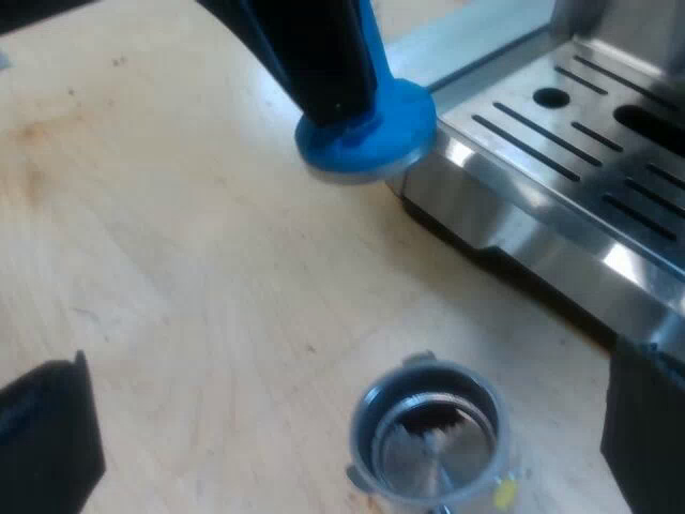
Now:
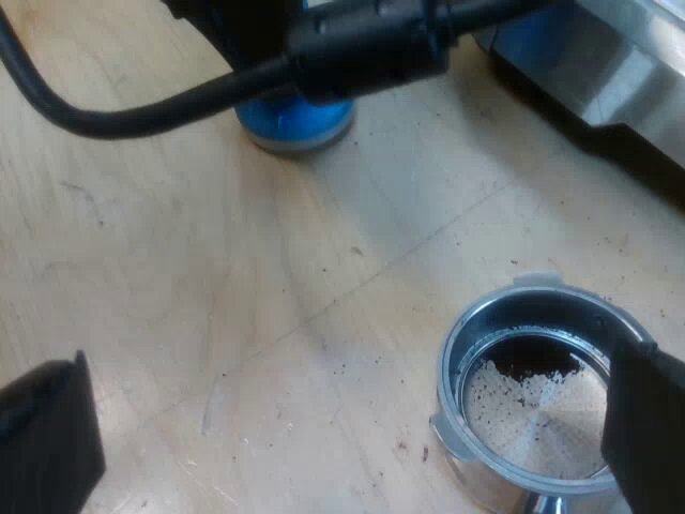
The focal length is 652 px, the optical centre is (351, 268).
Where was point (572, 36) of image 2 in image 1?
[457, 188]
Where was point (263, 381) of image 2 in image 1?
[242, 455]
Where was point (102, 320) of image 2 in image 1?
[110, 416]
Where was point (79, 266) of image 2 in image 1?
[89, 374]
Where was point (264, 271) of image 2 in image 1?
[239, 369]
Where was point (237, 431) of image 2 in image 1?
[223, 494]
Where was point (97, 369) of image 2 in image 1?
[109, 455]
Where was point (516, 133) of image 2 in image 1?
[426, 255]
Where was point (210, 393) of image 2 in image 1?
[200, 467]
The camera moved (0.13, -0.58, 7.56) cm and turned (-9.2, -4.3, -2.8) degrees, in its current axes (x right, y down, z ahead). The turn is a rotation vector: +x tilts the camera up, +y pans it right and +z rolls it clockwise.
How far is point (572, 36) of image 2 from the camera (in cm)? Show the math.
Same point in image 1: (457, 188)
Lens distortion: small
Without the rotation = (457, 188) rotated by (9.2, 4.3, 2.8) degrees = (519, 83)
Parallax in x = 519 - 572 = -53 px
Pixels from centre = 519 - 351 = 168 px
Depth = (focal length × move right - pixels from centre × move ahead) / parallax = (652 × 0.13 - 168 × 7.56) / (-53) = (84.76 - 1270.08) / (-53) = -1185.32 / (-53) = 22.4 cm
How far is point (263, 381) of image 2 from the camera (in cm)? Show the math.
Same point in image 1: (242, 455)
Lens distortion: small
Without the rotation = (242, 455) rotated by (9.2, 4.3, 2.8) degrees = (288, 340)
Parallax in y = 340 - 381 = -41 px
Pixels from centre = 340 - 268 = 72 px
Depth = (focal length × move down - pixels from centre × move ahead) / parallax = (652 × (-0.58) - 72 × 7.56) / (-41) = (-378.16 - 544.32) / (-41) = -922.48 / (-41) = 22.5 cm
